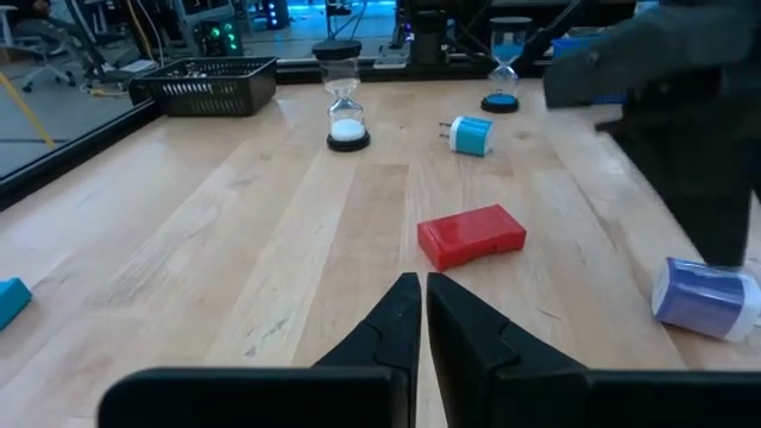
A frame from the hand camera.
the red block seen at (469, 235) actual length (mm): 64
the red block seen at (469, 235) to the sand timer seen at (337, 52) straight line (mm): 213
